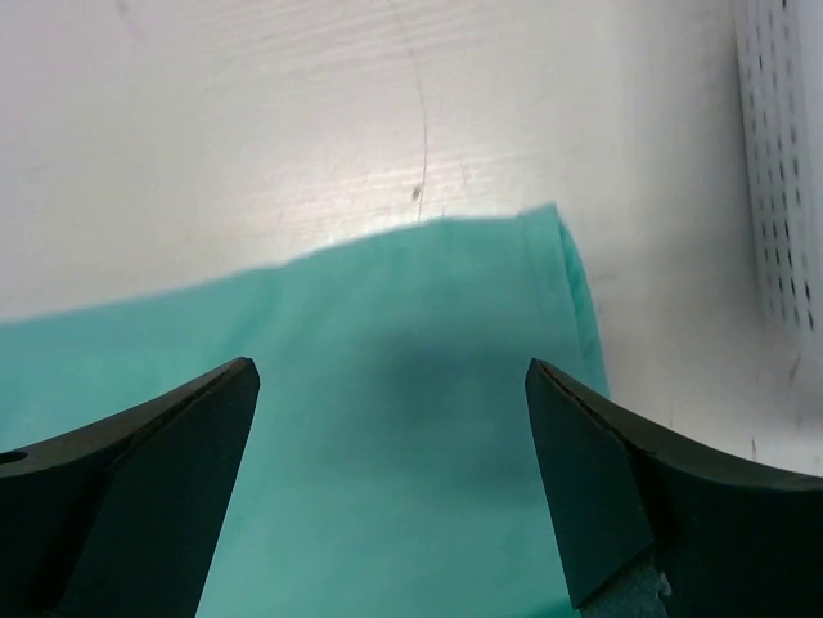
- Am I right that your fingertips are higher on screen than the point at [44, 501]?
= yes
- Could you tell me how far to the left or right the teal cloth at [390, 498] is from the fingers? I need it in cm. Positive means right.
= -0.5
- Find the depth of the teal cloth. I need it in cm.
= 25.5
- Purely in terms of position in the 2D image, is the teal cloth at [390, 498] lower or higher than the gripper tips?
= lower
